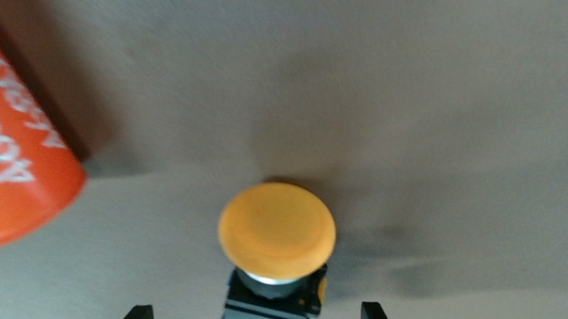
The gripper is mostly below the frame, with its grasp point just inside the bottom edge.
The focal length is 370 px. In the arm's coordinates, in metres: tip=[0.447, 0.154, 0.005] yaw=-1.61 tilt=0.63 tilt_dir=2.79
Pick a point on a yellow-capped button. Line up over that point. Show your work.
Yellow-capped button: at (274, 261)
Going straight down, the gripper lands at: (258, 313)
Offset right in the picture: about 0.013 m
Offset up in the picture: about 0.062 m
Picture right, in the arm's axes = (cos(yaw), sin(yaw)) = (cos(-1.61), sin(-1.61)) = (-0.039, -0.999)
Picture up, in the arm's axes = (-sin(yaw), cos(yaw)) = (0.999, -0.039)
Move = offset right * picture right + offset up * picture up = 0.013 * (-0.039, -0.999) + 0.062 * (0.999, -0.039) = (0.061, -0.015) m
Goal = tip + move = (0.447, 0.154) + (0.061, -0.015) = (0.508, 0.139) m
Length of the move = sqrt(0.061^2 + (-0.015)^2) = 0.063 m
Lined up already (within 0.02 m)? 0.063 >= 0.02, so no
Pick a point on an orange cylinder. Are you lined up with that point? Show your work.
Orange cylinder: at (14, 153)
Going straight down, the gripper lands at: (258, 313)
Offset right in the picture: about -0.070 m
Offset up in the picture: about 0.087 m
Picture right, in the arm's axes = (cos(yaw), sin(yaw)) = (cos(-1.61), sin(-1.61)) = (-0.039, -0.999)
Picture up, in the arm's axes = (-sin(yaw), cos(yaw)) = (0.999, -0.039)
Move = offset right * picture right + offset up * picture up = -0.070 * (-0.039, -0.999) + 0.087 * (0.999, -0.039) = (0.090, 0.067) m
Goal = tip + move = (0.447, 0.154) + (0.090, 0.067) = (0.537, 0.221) m
Length of the move = sqrt(0.090^2 + 0.067^2) = 0.112 m
Lined up (within 0.02 m)? 0.112 >= 0.02, so no
